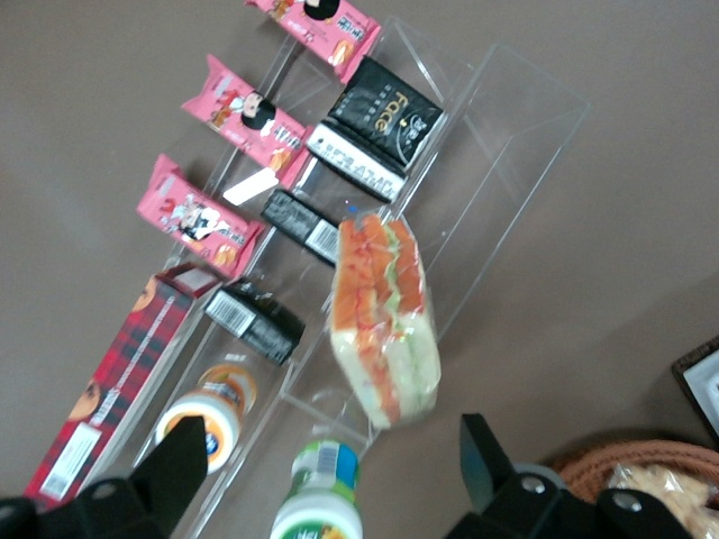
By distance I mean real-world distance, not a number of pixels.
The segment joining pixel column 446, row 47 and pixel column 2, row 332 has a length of 56.7 centimeters.
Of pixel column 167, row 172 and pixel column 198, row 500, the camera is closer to pixel column 167, row 172.
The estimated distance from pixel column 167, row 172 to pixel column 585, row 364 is 47.1 centimeters.
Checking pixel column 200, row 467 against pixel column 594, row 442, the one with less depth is pixel column 200, row 467.
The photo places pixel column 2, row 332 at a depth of 47.5 centimeters.
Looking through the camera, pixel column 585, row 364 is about 47.5 centimeters away.
